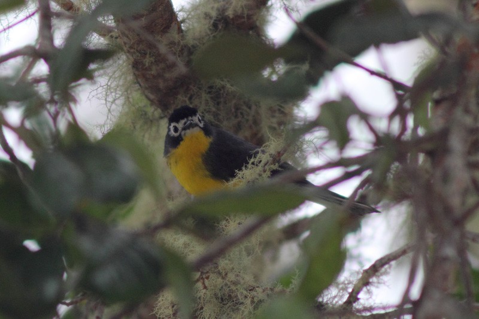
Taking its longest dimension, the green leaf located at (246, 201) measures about 0.06 metres.
